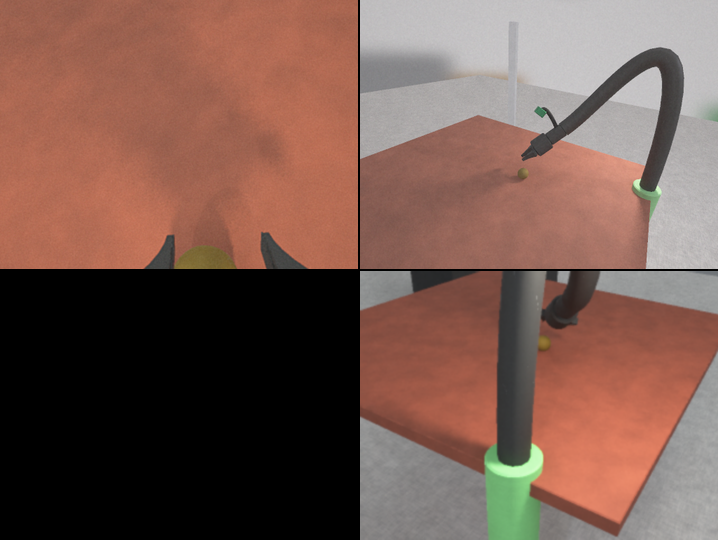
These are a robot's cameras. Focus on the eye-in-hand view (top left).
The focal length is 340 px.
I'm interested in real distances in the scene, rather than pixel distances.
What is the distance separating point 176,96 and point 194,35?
0.080 m

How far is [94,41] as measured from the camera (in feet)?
1.281

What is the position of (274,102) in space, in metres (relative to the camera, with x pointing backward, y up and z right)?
(-0.271, 0.026, 0.077)

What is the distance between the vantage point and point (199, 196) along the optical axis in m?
0.245

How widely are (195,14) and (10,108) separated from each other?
22.1cm

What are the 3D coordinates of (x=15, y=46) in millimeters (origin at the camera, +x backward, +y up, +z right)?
(-432, 110, -205)

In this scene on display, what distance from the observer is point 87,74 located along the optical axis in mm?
361

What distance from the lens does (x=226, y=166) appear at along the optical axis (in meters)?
0.252

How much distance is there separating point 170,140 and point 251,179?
0.248ft

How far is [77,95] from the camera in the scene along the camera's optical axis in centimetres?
34.6

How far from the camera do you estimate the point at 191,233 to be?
23.2 centimetres

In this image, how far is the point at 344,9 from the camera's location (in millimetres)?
305

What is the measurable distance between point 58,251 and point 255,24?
26.4 cm

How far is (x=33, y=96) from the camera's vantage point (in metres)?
0.366

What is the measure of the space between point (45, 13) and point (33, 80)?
0.424ft

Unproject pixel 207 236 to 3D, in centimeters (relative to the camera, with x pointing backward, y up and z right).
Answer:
(-22.7, -6.8, 2.0)

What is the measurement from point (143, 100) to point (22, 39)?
225mm

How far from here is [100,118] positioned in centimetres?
31.8
